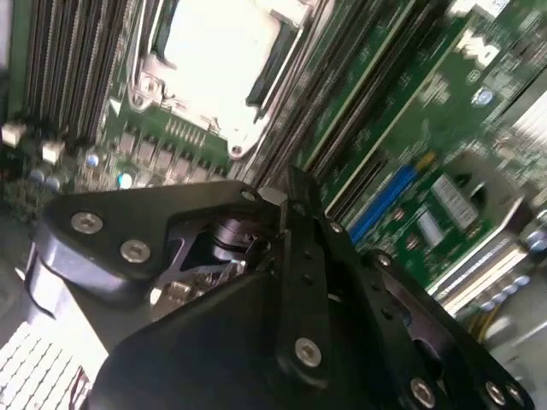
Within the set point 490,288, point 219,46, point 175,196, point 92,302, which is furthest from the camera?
point 490,288

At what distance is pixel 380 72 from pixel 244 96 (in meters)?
0.06

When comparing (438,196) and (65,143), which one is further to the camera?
(65,143)

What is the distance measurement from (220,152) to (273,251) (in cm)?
9.6

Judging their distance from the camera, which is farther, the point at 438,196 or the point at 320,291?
the point at 438,196

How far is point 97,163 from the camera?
19.1 cm

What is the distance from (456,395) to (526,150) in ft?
0.48

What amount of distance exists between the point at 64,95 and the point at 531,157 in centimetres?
24.5

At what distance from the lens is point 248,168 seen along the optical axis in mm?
189

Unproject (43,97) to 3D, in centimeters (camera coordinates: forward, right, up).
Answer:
(17.3, -11.8, 5.4)

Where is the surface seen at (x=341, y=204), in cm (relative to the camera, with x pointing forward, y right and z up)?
(19.8, 4.0, -0.1)

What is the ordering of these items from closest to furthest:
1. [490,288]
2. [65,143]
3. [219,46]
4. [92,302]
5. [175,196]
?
[92,302] < [175,196] < [219,46] < [65,143] < [490,288]

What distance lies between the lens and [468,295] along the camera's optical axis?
8.34 inches

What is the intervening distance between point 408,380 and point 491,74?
0.15 metres

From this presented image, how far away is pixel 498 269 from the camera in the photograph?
199 millimetres

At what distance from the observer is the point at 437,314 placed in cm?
10.3

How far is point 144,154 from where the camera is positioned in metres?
0.19

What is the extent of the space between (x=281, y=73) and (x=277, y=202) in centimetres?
6.5

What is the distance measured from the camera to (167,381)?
2.21 inches

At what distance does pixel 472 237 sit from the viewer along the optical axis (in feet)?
0.41

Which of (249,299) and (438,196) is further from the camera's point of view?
(438,196)

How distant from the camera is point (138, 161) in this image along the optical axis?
7.50 inches

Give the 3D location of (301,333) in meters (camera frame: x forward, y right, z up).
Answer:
(0.069, 0.006, -0.027)
